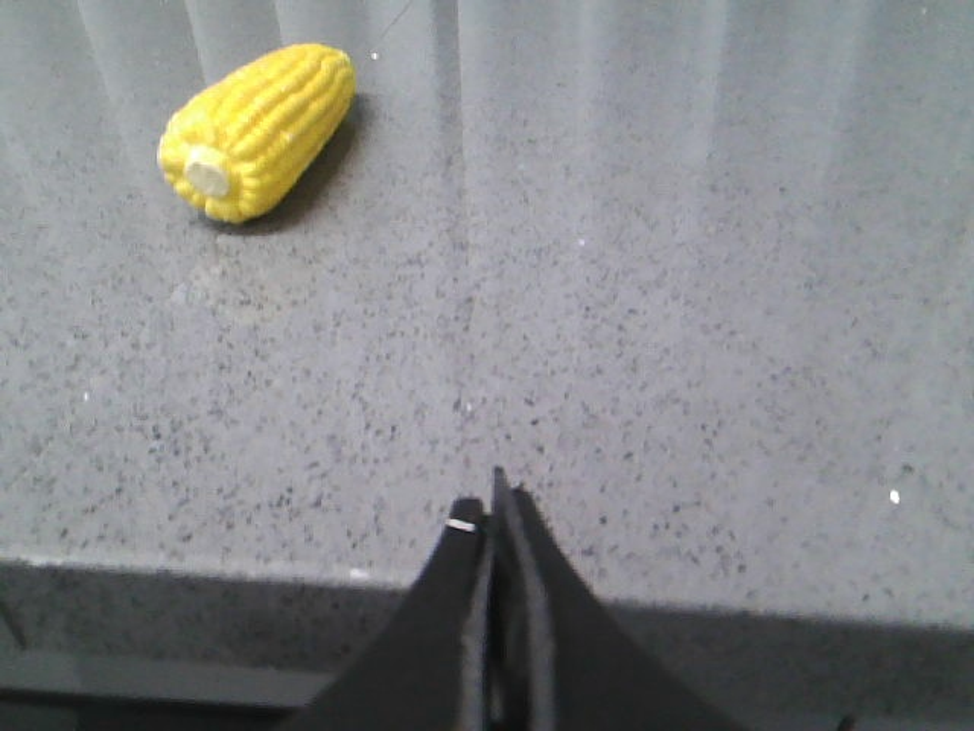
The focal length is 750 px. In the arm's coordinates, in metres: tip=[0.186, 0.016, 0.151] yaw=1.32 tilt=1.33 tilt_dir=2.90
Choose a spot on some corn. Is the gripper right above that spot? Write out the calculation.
Corn: pixel (245, 137)
Where the gripper would land: (515, 724)
Offset right in the image ≈ -0.095 m
Offset up in the image ≈ 0.208 m
Image right, in the arm's axes = (cos(yaw), sin(yaw)) = (cos(1.32), sin(1.32)) = (0.248, 0.969)
Image up, in the arm's axes = (-sin(yaw), cos(yaw)) = (-0.969, 0.248)
Move = offset right * image right + offset up * image up = -0.095 * (0.248, 0.969) + 0.208 * (-0.969, 0.248) = (-0.225, -0.040) m
Goal = tip + move = (0.186, 0.016) + (-0.225, -0.040) = (-0.039, -0.024) m
Length of the move = sqrt((-0.225)^2 + (-0.040)^2) = 0.229 m
Lined up (within 0.02 m)? 0.229 >= 0.02, so no
